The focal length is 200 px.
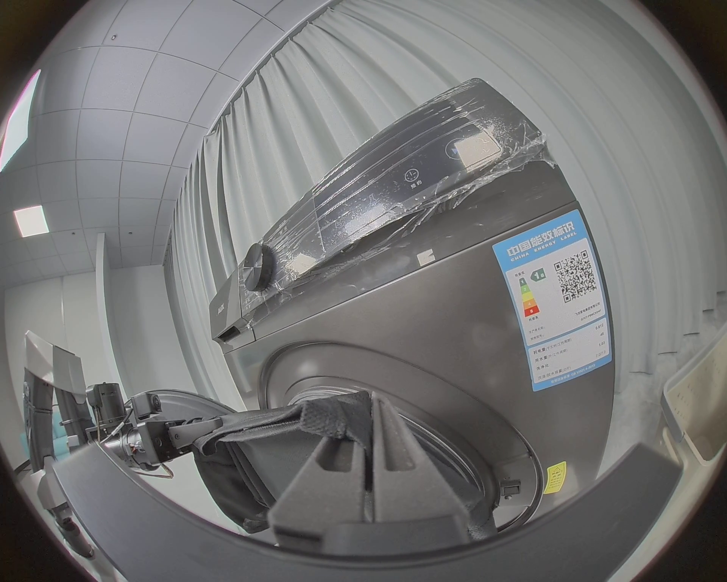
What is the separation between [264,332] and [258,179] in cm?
117.9

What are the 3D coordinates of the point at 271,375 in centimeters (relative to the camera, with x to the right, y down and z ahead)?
(-15.0, 13.7, 28.5)

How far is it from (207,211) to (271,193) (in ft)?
2.604

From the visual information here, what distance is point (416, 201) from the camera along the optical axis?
12.3cm

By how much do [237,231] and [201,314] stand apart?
0.926m

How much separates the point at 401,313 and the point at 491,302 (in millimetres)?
65

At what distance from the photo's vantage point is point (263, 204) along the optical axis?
1031 mm

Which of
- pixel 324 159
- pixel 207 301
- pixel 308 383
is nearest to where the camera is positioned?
pixel 308 383

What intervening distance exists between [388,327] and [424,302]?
37mm

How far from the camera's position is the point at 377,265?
152 millimetres

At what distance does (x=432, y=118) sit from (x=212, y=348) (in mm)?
2031

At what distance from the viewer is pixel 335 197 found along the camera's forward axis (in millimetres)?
165

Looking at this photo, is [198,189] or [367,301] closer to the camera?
[367,301]

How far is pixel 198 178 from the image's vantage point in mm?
1335

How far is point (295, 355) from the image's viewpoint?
23.9 cm

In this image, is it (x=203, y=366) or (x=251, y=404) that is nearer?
(x=251, y=404)

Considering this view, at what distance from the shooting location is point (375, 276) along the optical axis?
0.155 metres

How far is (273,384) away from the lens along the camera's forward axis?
0.953 ft

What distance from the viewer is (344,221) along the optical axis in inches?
6.18

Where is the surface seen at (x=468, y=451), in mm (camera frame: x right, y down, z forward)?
(103, 157, 145)

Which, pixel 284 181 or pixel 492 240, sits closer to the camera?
pixel 492 240

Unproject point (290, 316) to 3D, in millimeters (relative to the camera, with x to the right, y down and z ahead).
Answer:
(-83, 29, 214)

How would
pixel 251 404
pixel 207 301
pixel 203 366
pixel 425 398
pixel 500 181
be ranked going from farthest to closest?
1. pixel 203 366
2. pixel 207 301
3. pixel 251 404
4. pixel 425 398
5. pixel 500 181
